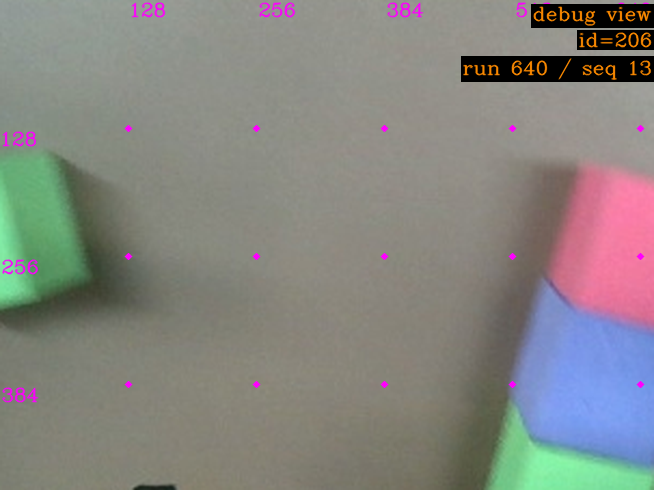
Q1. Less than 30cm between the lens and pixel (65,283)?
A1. No

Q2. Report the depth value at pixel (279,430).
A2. 42.4cm

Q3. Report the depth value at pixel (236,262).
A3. 41.2cm

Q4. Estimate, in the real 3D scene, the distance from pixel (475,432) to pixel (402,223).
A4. 11.2cm

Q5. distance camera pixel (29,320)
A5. 42.6cm

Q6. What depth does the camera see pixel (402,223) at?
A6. 40.0cm

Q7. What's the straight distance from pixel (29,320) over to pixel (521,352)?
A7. 23.5cm

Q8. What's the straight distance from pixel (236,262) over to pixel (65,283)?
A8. 8.0cm

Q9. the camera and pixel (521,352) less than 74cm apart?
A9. Yes

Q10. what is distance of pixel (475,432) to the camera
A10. 41.4cm

